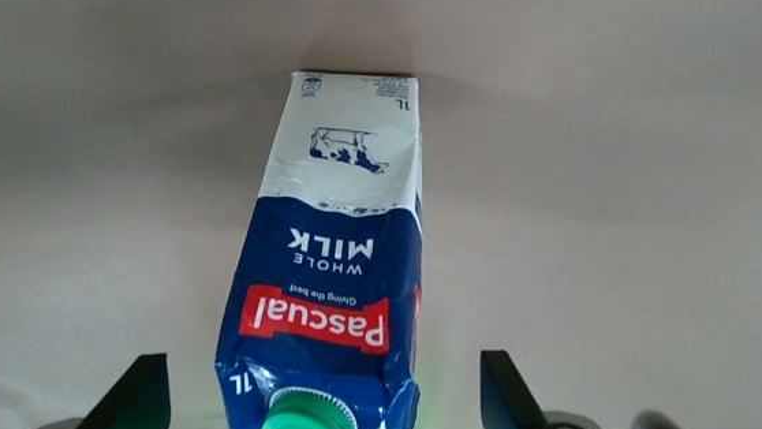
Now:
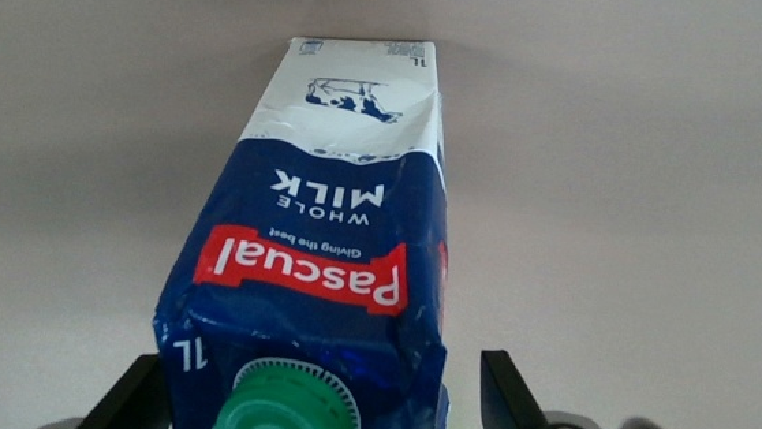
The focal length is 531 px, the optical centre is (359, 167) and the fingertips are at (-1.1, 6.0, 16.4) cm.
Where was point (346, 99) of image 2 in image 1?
[342, 151]
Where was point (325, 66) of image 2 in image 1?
[324, 112]
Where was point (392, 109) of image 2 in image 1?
[380, 160]
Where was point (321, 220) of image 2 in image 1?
[326, 272]
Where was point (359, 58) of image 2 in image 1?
[353, 100]
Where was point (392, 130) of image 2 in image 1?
[380, 181]
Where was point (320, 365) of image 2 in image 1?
[330, 392]
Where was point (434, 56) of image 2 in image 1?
[417, 95]
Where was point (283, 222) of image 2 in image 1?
[299, 277]
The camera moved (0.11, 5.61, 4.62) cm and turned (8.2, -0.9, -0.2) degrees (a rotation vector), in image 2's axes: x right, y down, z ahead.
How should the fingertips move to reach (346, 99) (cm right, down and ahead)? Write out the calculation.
Same point in image 1: (342, 151)
Lens distortion: small
Corrected for the turn = (342, 151) rotated by (-8.2, 0.9, 0.2) degrees = (350, 227)
Disparity in y = 227 - 99 = 128 px
Pixels from centre = 227 - 167 = 60 px
Depth = (focal length * move down - pixels from centre * move ahead) / disparity = (531 * 5.61 - 60 * 4.62) / 128 = (2978.91 - 277.2) / 128 = 2701.71 / 128 = 21.1 cm
Right of the camera = (x - centre x) * depth / focal length = (346 - 359) * 21.1 / 531 = -0.5 cm
Down from the camera = (y - centre y) * depth / focal length = (99 - 167) * 21.1 / 531 = -2.7 cm
From the fingertips = (right, down, depth) - fingertips = (-0.5, -2.7, 21.1) - (-1.1, 6.0, 16.4) = (0.6, -8.7, 4.7) cm
Between the fingers? no
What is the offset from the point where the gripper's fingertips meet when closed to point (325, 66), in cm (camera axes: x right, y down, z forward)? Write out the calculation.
Same point in image 1: (324, 112)
Lens distortion: small
Corrected for the turn = (324, 112) rotated by (-8.2, 0.9, 0.2) degrees = (333, 188)
Disparity in y = 188 - 66 = 122 px
Pixels from centre = 188 - 167 = 21 px
Depth = (focal length * move down - pixels from centre * move ahead) / disparity = (531 * 5.61 - 21 * 4.62) / 122 = (2978.91 - 97.02) / 122 = 2881.89 / 122 = 23.6 cm
Right of the camera = (x - centre x) * depth / focal length = (325 - 359) * 23.6 / 531 = -1.5 cm
Down from the camera = (y - centre y) * depth / focal length = (66 - 167) * 23.6 / 531 = -4.5 cm
From the fingertips = (right, down, depth) - fingertips = (-1.5, -4.5, 23.6) - (-1.1, 6.0, 16.4) = (-0.4, -10.5, 7.2) cm
Between the fingers? no
